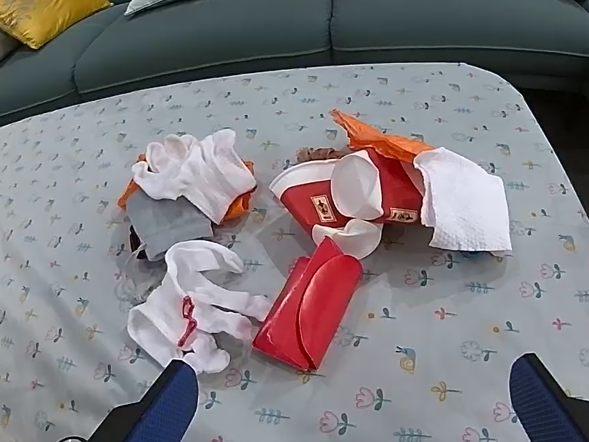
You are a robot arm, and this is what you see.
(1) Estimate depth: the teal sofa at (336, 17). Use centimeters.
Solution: Looks like 87.0 cm.
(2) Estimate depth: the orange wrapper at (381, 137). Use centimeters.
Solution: Looks like 34.9 cm.
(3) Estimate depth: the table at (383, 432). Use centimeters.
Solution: Looks like 25.9 cm.
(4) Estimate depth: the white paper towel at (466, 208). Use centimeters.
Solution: Looks like 32.4 cm.
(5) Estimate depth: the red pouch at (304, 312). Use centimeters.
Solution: Looks like 28.4 cm.
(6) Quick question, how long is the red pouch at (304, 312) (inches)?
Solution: That's around 3.6 in.
